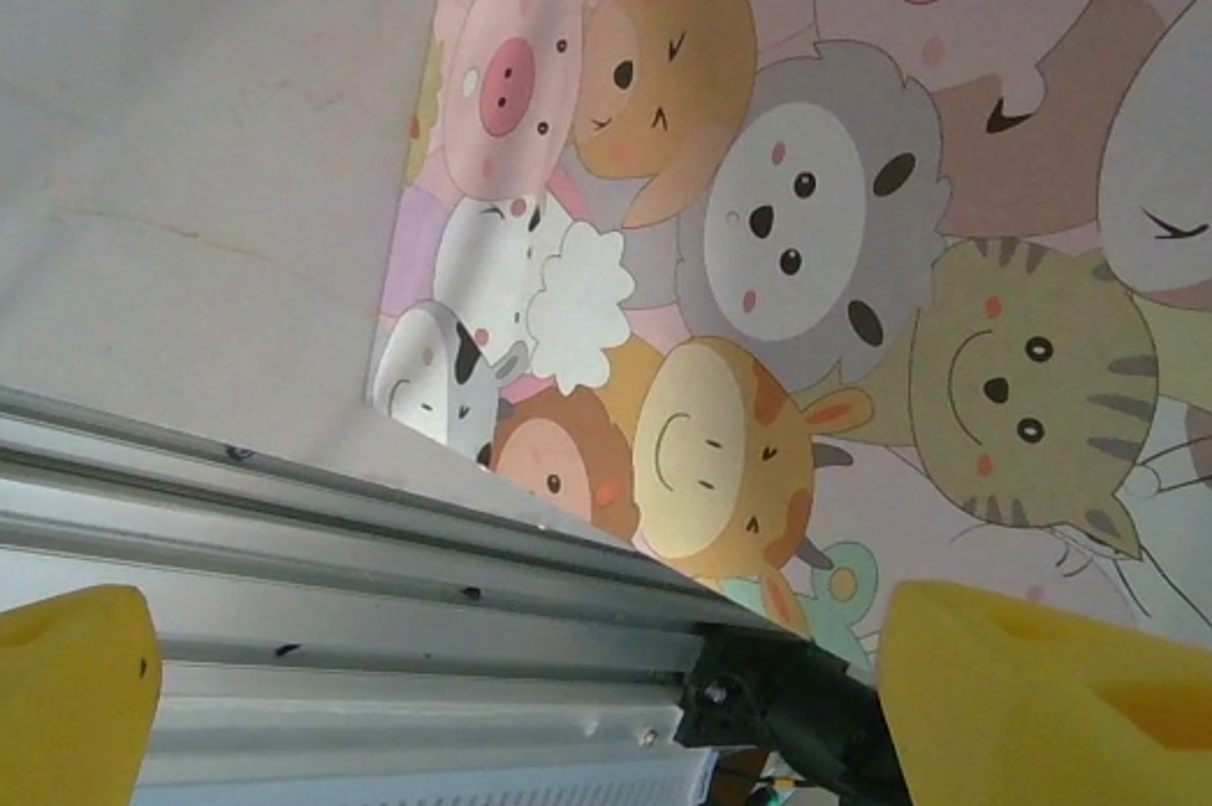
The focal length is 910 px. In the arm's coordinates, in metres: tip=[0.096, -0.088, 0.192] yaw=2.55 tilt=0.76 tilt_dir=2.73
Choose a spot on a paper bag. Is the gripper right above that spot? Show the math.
Paper bag: pixel (849, 198)
Going straight down, the gripper lands at: (7, 265)
Gap right in the image ≈ 0.118 m
Gap up in the image ≈ 0.020 m
Image right, in the arm's axes = (cos(yaw), sin(yaw)) = (cos(2.55), sin(2.55)) = (-0.830, 0.558)
Image up, in the arm's axes = (-sin(yaw), cos(yaw)) = (-0.558, -0.830)
Move = gap right * image right + gap up * image up = 0.118 * (-0.830, 0.558) + 0.020 * (-0.558, -0.830) = (-0.109, 0.049) m
Target = tip + move = (0.096, -0.088) + (-0.109, 0.049) = (-0.013, -0.039) m
Distance to move = sqrt((-0.109)^2 + 0.049^2) = 0.120 m
Lined up (within 0.02 m)? 0.120 >= 0.02, so no
